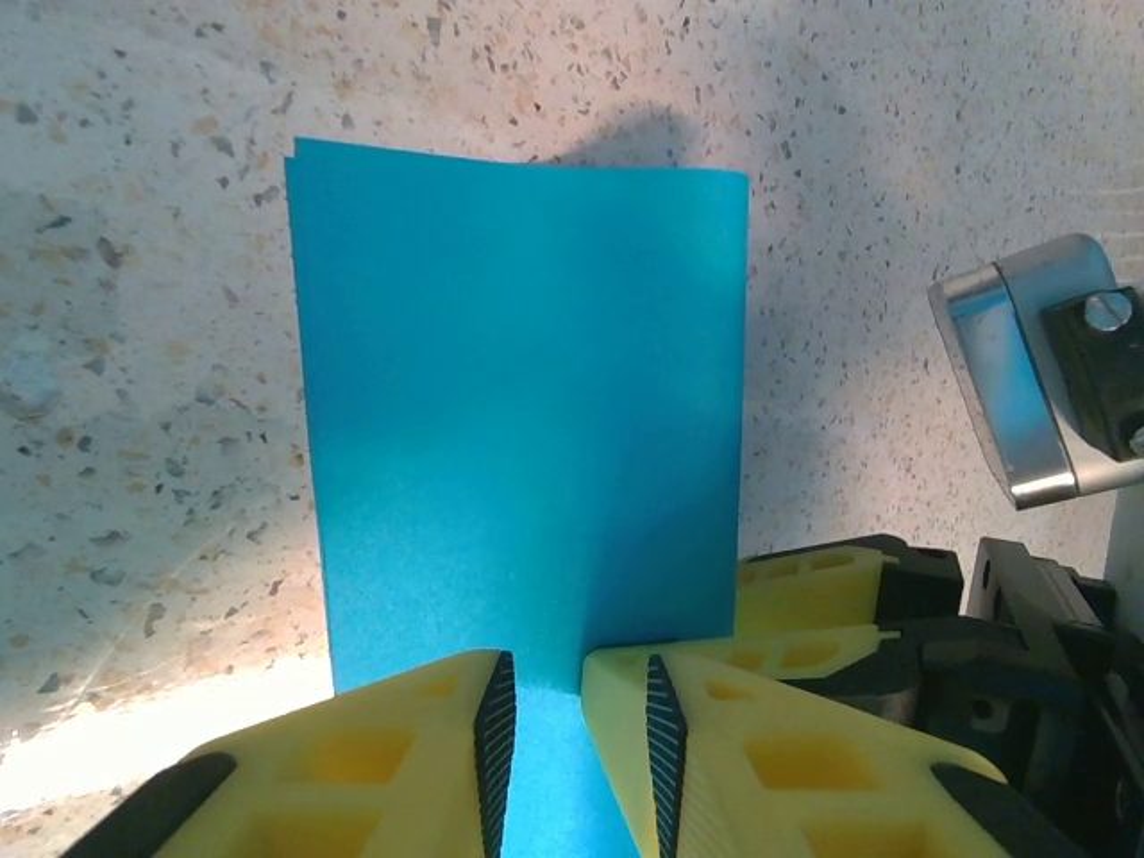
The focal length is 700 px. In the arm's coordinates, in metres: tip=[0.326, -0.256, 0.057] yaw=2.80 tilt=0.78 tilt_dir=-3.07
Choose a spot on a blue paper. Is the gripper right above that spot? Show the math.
Blue paper: at (522, 331)
Spot straight below the gripper: (414, 579)
Error right in the picture ≈ 0.023 m
Error up in the picture ≈ 0.044 m
Picture right, in the arm's axes = (cos(yaw), sin(yaw)) = (cos(2.80), sin(2.80)) = (-0.942, 0.335)
Picture up, in the arm's axes = (-sin(yaw), cos(yaw)) = (-0.335, -0.942)
Move = error right × picture right + error up × picture up = 0.023 × (-0.942, 0.335) + 0.044 × (-0.335, -0.942) = (-0.036, -0.034) m
Goal = tip + move = (0.326, -0.256) + (-0.036, -0.034) = (0.290, -0.290) m
Length of the move = √((-0.036)² + (-0.034)²) = 0.050 m
Lined up (within 0.02 m)? 0.050 ≥ 0.02, so no
